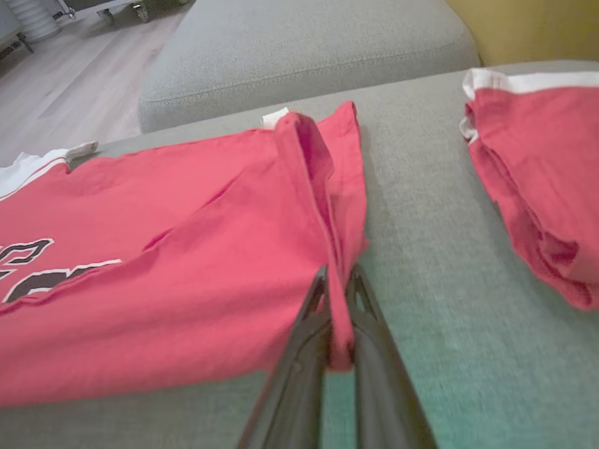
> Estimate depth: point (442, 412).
Its depth is about 11.2 centimeters.
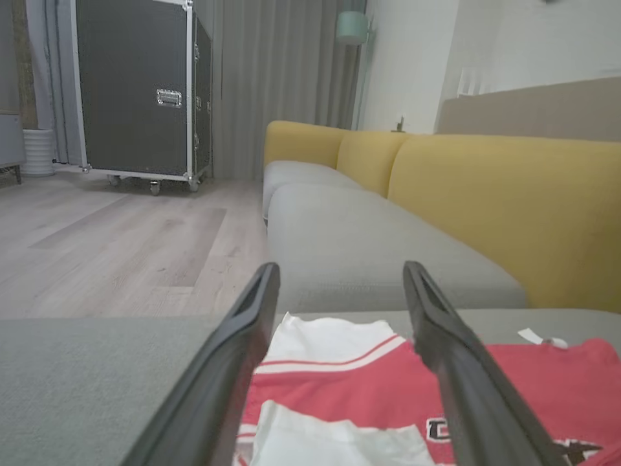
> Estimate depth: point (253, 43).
Its depth is about 320.8 centimeters.
